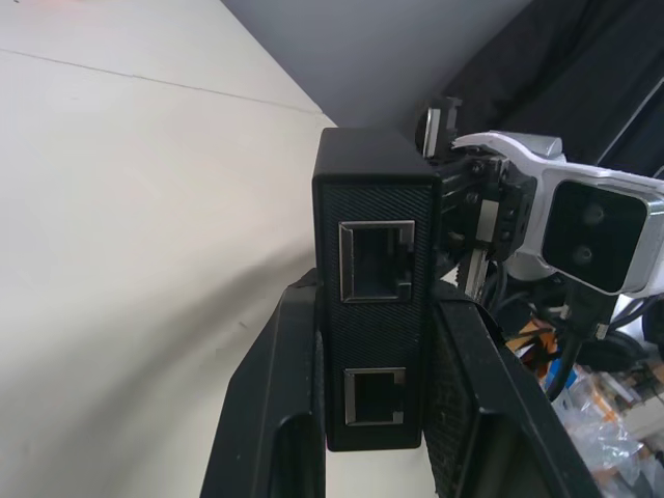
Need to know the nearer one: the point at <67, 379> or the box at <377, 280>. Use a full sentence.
Of the point at <67, 379> and the box at <377, 280>, the one in front from the camera's view is the box at <377, 280>.
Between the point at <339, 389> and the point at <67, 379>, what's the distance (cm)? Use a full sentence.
The straight-line distance between the point at <339, 389> and the point at <67, 379> is 13 cm.
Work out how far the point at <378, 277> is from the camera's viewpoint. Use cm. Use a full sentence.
Relative to the camera, the point at <378, 277> sits at a depth of 7 cm.
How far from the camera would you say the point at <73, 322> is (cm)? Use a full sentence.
Along the camera's viewing axis, the point at <73, 322> is 17 cm out.
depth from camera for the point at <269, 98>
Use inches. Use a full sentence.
In camera coordinates, the point at <269, 98> has a depth of 21 in.
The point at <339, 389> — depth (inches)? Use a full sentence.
In camera coordinates, the point at <339, 389> has a depth of 3 in.
